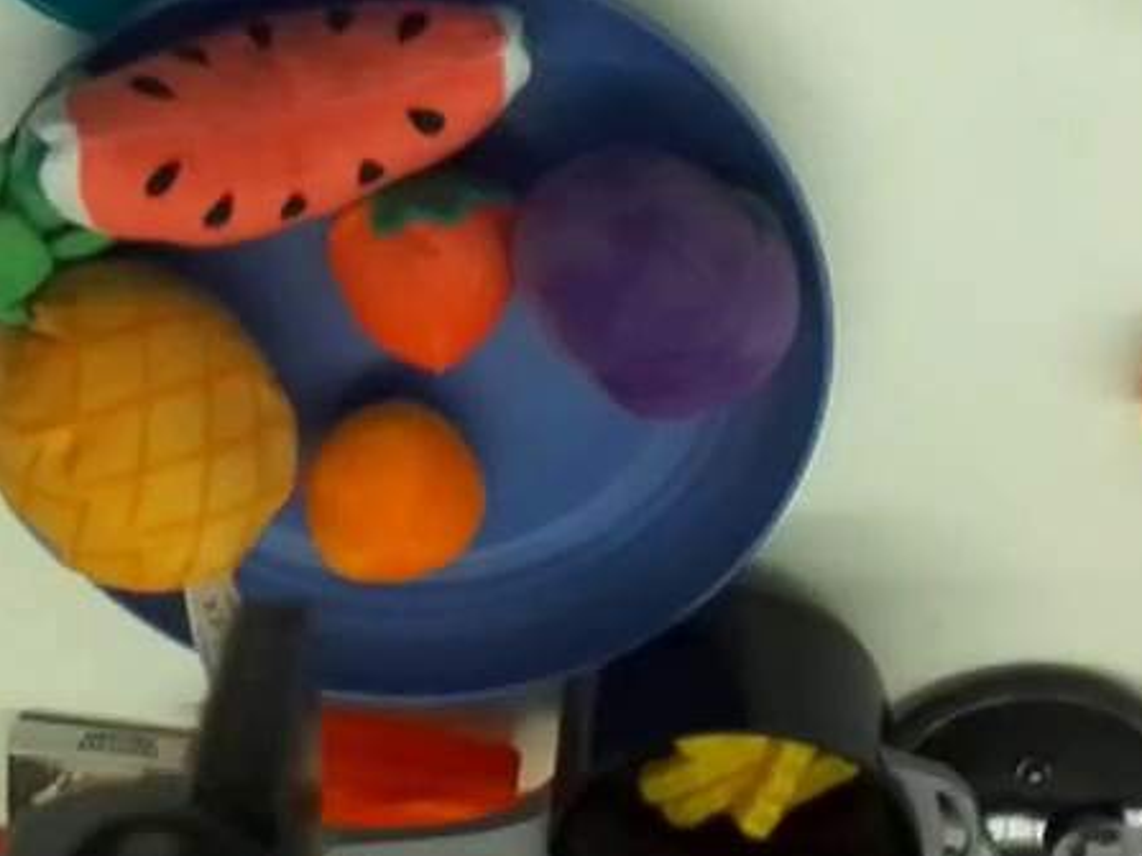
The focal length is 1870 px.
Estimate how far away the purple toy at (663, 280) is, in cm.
49.9
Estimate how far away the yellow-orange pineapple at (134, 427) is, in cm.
51.1
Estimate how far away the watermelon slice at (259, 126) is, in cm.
48.4
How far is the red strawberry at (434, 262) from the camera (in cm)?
51.4
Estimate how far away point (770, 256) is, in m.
0.50
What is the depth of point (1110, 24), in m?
0.52
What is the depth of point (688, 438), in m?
0.59
